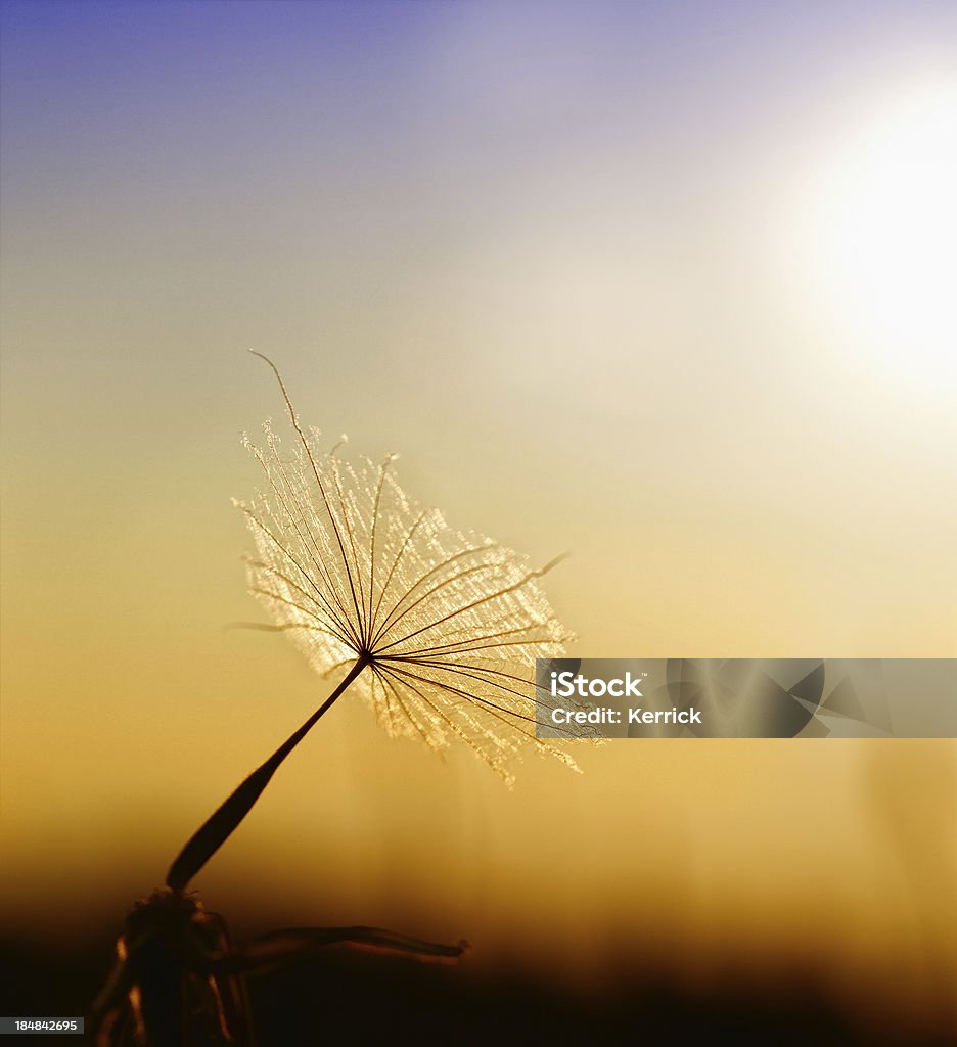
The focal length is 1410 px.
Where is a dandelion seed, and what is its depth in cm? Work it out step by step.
Location: (389, 612)
Endpoints: (259, 353), (510, 780)
Apparent size = √((510 - 259)² + (780 - 353)²) = 495 px
Physical size ≈ 4.2 cm
Distance from the camera = focal length × physical size / apparent size = 1410 × 4.2 / 495 = 12.0 cm
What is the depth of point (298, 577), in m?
0.115
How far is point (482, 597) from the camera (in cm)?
12.4
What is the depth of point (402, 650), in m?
0.112
